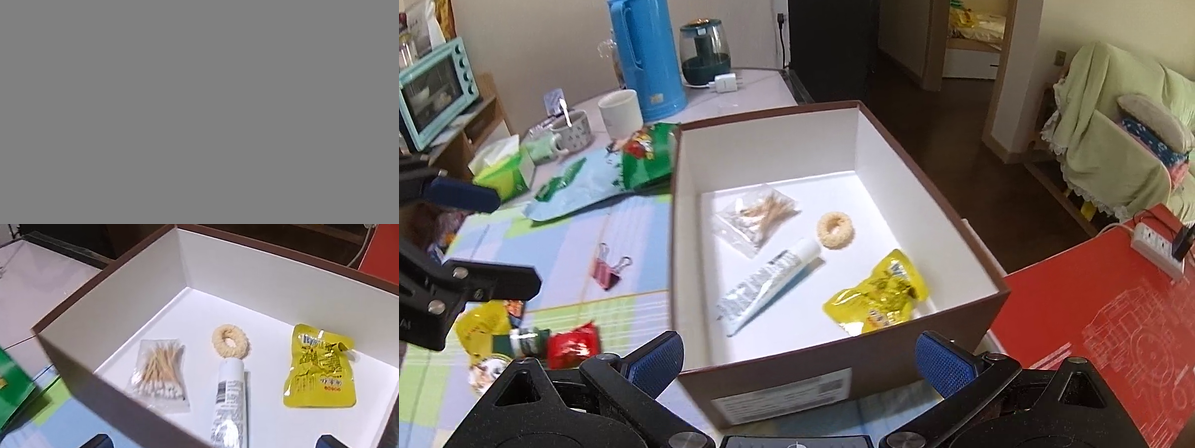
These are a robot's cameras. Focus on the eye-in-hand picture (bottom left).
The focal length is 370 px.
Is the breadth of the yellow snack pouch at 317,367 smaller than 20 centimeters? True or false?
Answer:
True
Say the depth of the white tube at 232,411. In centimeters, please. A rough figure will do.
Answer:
About 38 centimeters
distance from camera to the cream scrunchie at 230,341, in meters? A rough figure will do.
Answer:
About 0.47 meters
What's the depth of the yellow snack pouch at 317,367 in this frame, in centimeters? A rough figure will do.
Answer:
About 41 centimeters
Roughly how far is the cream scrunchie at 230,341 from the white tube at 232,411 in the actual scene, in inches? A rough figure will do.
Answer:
About 5 inches
